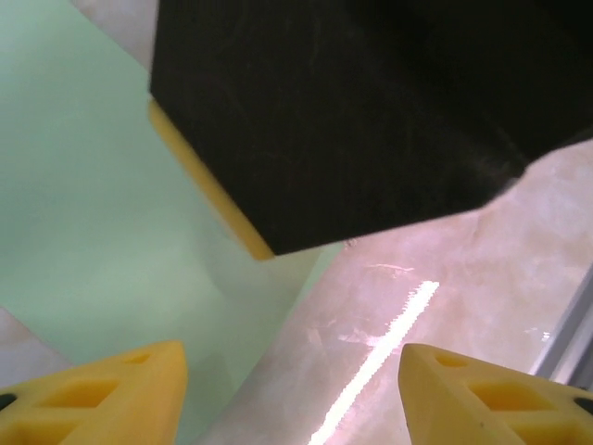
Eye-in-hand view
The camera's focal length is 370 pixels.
Input: Between the spot at pixel (256, 69) and the spot at pixel (54, 223), which is nearer the lens?
Output: the spot at pixel (256, 69)
Input: Between the spot at pixel (233, 337) and the spot at pixel (377, 172), which is nearer the lens?
Output: the spot at pixel (377, 172)
Input: Between the spot at pixel (255, 33) and the spot at pixel (310, 298), which is nearer the lens?
Output: the spot at pixel (255, 33)
Input: How far is the spot at pixel (58, 76) from me, looking through this camera?
Output: 14.2 cm
Input: Measure the spot at pixel (377, 172) to the spot at pixel (255, 33), straight line.
Output: 2.2 cm
Input: how far apart the spot at pixel (54, 223) and the spot at pixel (310, 298)
Output: 10.0 cm
